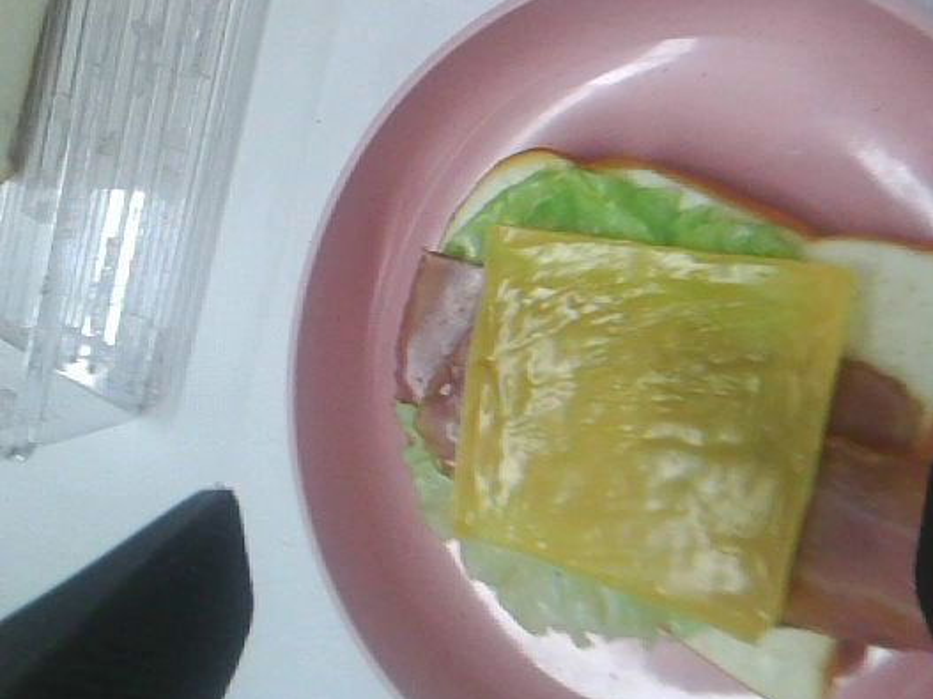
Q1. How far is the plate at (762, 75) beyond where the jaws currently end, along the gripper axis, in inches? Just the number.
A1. 4.7

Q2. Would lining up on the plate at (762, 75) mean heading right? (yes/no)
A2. yes

